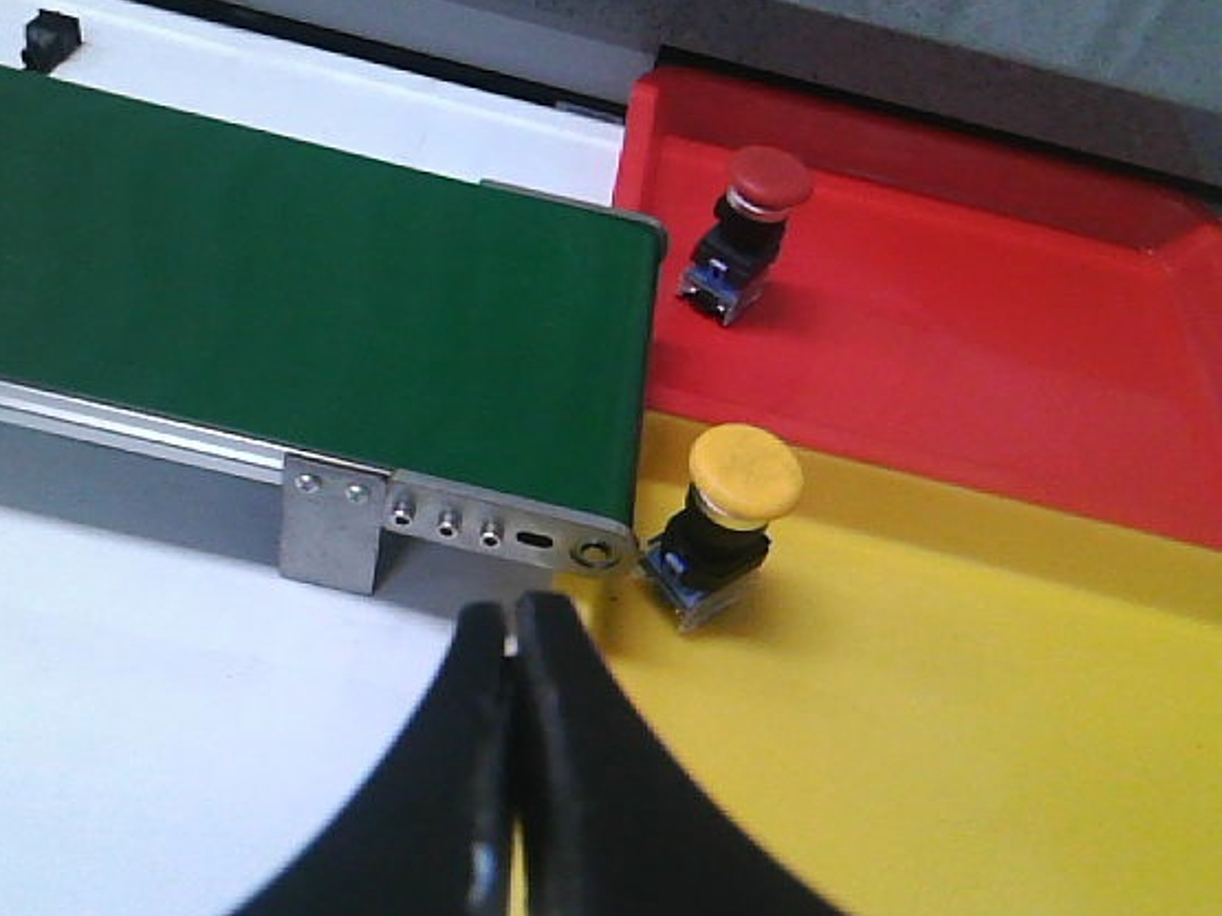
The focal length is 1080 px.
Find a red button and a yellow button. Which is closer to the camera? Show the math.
Red button: at (769, 177), depth ≈ 45.9 cm
Yellow button: at (745, 470), depth ≈ 35.0 cm
Depths: 35.0 < 45.9
Closer: yellow button
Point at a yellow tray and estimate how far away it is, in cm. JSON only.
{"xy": [954, 710], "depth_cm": 39.1}
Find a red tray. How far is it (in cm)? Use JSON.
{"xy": [989, 315], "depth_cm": 54.3}
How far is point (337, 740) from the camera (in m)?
0.348
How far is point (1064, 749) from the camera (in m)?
0.387
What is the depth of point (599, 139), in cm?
59.2
